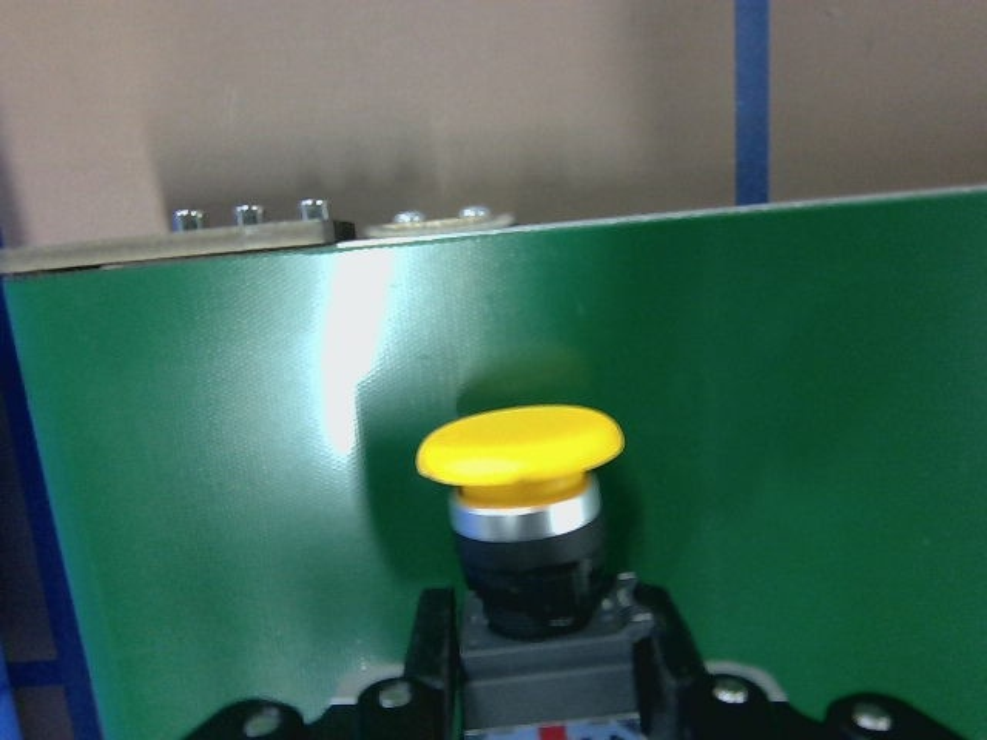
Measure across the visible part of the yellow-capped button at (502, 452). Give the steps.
Real size ≈ 4.2 cm
Endpoints: (416, 465), (624, 435)
Apparent size = sqrt((624 - 416)^2 + (465 - 435)^2) = 210 px
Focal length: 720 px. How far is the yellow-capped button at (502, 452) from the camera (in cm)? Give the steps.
Distance = focal length * real size / apparent size = 720 * 4.2 / 210 = 14.4 cm
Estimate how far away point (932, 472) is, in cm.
16.6
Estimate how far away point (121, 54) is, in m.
0.214
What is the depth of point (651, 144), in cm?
21.7
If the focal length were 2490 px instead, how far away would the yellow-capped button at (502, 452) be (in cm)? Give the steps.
Distance = focal length * real size / apparent size = 2490 * 4.2 / 210 = 49.8 cm
